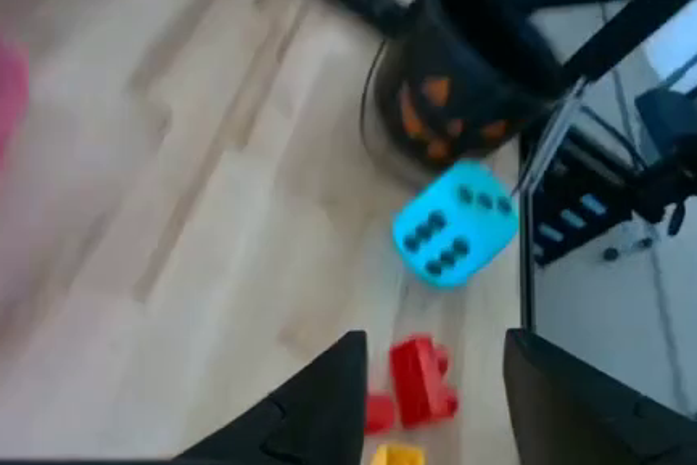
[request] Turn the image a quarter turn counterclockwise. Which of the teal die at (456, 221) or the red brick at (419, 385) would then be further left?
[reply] The teal die
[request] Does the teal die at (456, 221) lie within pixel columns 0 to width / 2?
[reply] No
